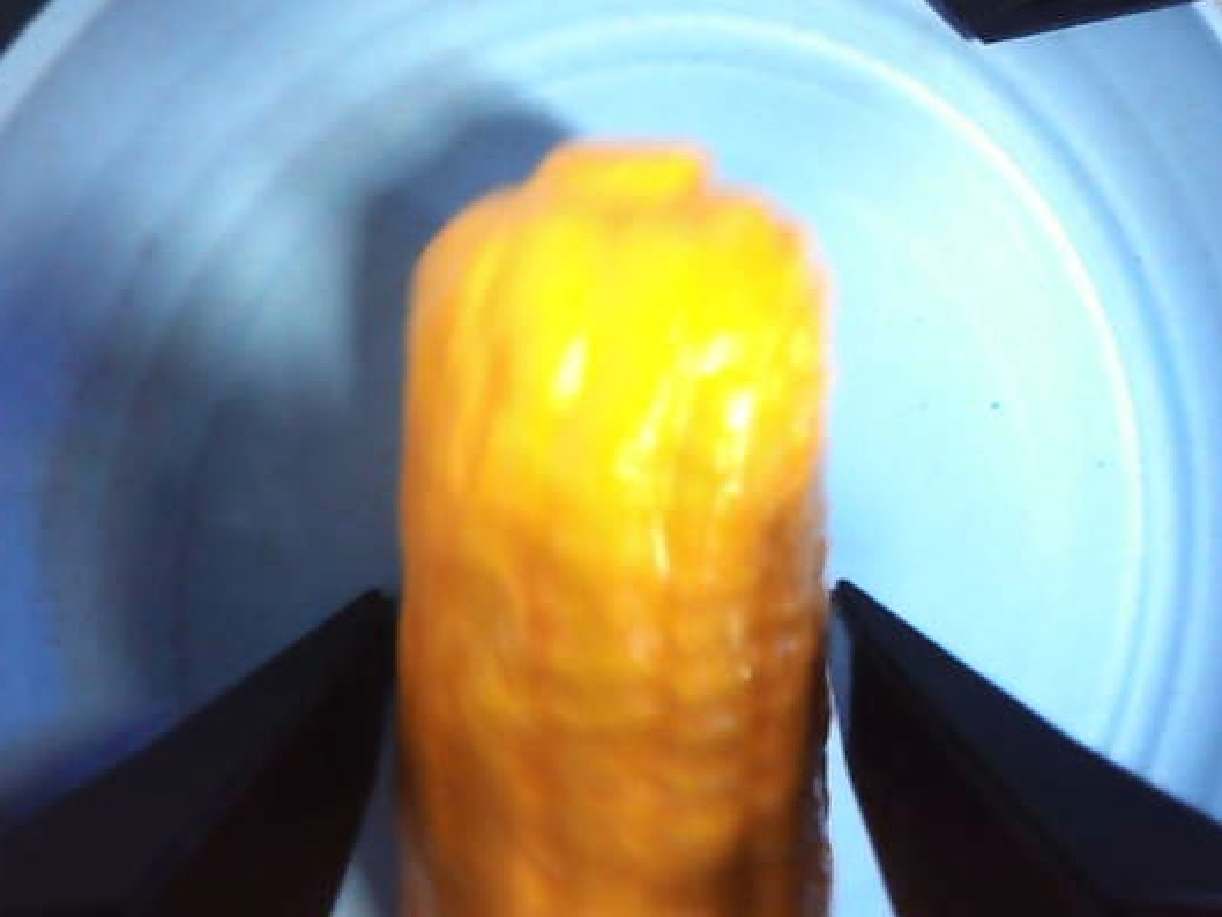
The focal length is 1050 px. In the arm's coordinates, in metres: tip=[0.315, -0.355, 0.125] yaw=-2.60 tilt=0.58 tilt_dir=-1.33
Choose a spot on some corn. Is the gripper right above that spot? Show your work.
Corn: pixel (608, 573)
Going straight down, the gripper lands at: (622, 616)
Error right in the picture ≈ -0.006 m
Error up in the picture ≈ 0.005 m
Picture right, in the arm's axes = (cos(yaw), sin(yaw)) = (cos(-2.60), sin(-2.60)) = (-0.857, -0.516)
Picture up, in the arm's axes = (-sin(yaw), cos(yaw)) = (0.516, -0.857)
Move = error right * picture right + error up * picture up = -0.006 * (-0.857, -0.516) + 0.005 * (0.516, -0.857) = (0.008, -0.001) m
Goal = tip + move = (0.315, -0.355) + (0.008, -0.001) = (0.323, -0.356) m
Distance to move = sqrt(0.008^2 + (-0.001)^2) = 0.008 m
Lined up (within 0.02 m)? 0.008 < 0.02, so yes
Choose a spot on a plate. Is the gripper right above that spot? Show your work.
Plate: pixel (1059, 389)
Going straight down, the gripper lands at: (622, 616)
Error right in the picture ≈ 0.080 m
Error up in the picture ≈ 0.035 m
Picture right, in the arm's axes = (cos(yaw), sin(yaw)) = (cos(-2.60), sin(-2.60)) = (-0.857, -0.516)
Picture up, in the arm's axes = (-sin(yaw), cos(yaw)) = (0.516, -0.857)
Move = error right * picture right + error up * picture up = 0.080 * (-0.857, -0.516) + 0.035 * (0.516, -0.857) = (-0.050, -0.071) m
Goal = tip + move = (0.315, -0.355) + (-0.050, -0.071) = (0.265, -0.426) m
Distance to move = sqrt((-0.050)^2 + (-0.071)^2) = 0.087 m
Lined up (within 0.02 m)? 0.087 >= 0.02, so no
